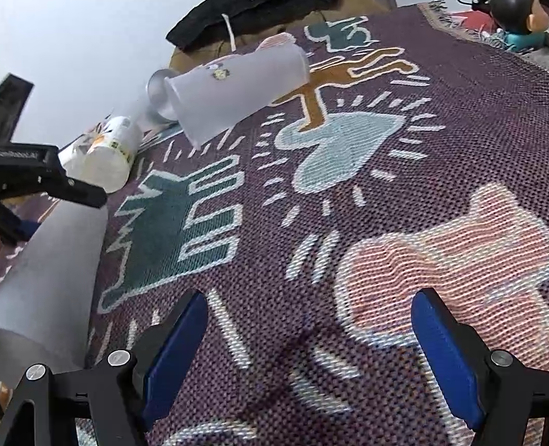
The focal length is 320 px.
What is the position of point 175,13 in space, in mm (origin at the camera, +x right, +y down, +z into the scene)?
(-571, -1117, 1398)

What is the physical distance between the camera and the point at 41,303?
164mm

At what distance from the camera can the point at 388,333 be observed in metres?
0.126

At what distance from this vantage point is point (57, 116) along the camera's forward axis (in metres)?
1.706

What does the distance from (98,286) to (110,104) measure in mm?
1894

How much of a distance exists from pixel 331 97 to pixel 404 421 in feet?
0.953

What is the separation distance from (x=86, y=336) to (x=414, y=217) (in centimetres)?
23.4

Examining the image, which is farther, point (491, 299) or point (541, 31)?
point (541, 31)

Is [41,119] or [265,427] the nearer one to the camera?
[265,427]

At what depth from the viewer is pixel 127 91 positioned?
167.3 cm

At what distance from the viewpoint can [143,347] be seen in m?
0.081

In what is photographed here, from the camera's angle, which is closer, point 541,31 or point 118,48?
point 541,31

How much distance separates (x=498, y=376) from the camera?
0.059 metres

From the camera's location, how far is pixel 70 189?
8.02 inches

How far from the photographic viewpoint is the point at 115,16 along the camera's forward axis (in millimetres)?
1351

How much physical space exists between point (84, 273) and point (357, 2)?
64.5 centimetres

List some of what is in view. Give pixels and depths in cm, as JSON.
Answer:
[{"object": "patterned cloth", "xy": [509, 164], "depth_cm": 15.1}]

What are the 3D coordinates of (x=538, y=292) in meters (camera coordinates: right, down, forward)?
(0.114, 0.033, 0.102)
